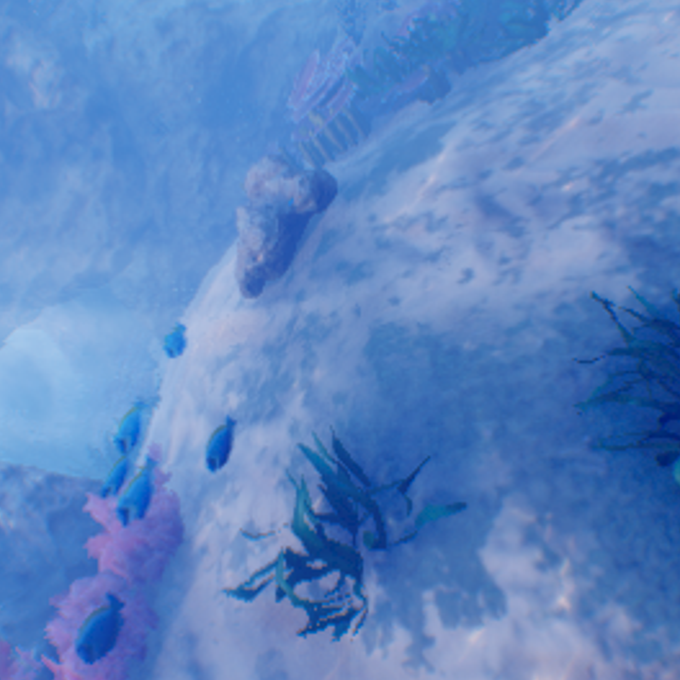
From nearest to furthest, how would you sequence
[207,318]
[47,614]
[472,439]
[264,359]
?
1. [472,439]
2. [264,359]
3. [47,614]
4. [207,318]

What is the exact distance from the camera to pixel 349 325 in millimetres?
8762

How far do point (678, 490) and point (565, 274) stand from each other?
2281mm

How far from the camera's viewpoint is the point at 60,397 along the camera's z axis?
29.6 meters

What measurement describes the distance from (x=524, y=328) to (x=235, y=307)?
4959 mm

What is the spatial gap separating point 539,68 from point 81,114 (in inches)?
349

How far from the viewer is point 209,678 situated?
7.79 meters

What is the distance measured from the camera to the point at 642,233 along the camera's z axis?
24.2 feet

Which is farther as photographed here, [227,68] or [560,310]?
[227,68]

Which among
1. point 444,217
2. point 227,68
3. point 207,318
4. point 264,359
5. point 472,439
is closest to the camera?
point 472,439

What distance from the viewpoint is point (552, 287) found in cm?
753

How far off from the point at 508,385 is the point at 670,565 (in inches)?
79.7

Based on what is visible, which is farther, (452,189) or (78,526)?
(78,526)

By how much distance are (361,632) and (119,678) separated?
2943 millimetres

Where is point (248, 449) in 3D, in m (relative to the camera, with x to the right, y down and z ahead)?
(-1.03, 1.21, 9.20)

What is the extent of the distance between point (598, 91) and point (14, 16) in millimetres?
11654

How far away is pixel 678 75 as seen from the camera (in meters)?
8.49

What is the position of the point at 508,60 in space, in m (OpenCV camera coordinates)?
(2.35, -3.92, 11.53)

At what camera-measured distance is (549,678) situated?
6095 millimetres

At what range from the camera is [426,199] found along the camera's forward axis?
919 centimetres

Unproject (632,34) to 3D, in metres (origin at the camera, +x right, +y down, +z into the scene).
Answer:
(3.41, -3.58, 9.67)

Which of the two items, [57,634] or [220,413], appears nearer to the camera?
[57,634]

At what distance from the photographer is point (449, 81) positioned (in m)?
12.9
